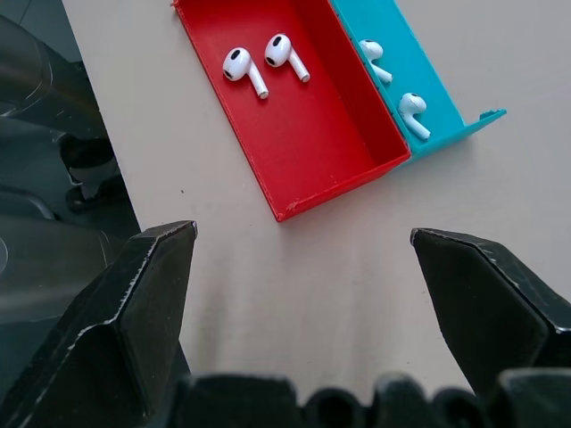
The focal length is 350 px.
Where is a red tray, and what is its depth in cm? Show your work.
Pixel: (324, 135)
Edges: (227, 113), (354, 51)
Size in the image = sqrt((354 - 227)^2 + (113 - 51)^2) = 141 px
Actual size: about 7.8 cm
Depth = focal length * actual size / size in the image = 350 * 7.8 / 141 = 19.4 cm
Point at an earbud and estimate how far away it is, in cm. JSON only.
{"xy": [238, 64], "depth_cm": 19.5}
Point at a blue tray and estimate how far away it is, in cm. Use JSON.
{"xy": [376, 20], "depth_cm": 23.7}
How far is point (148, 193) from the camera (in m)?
0.181
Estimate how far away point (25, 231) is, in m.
0.296
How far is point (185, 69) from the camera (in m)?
0.203
